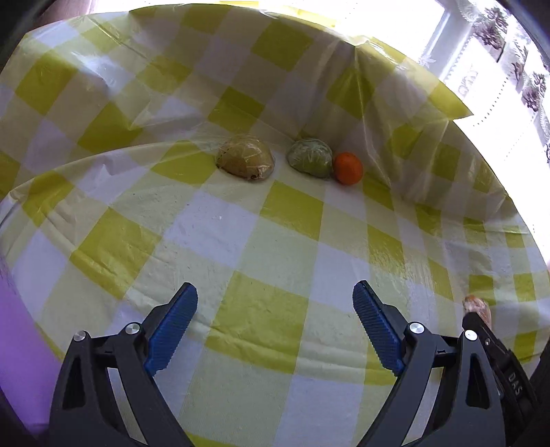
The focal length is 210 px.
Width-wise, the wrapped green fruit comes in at 55mm.
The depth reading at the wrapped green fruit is 231mm.
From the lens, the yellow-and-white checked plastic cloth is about 176mm away.
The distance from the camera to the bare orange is 241mm.
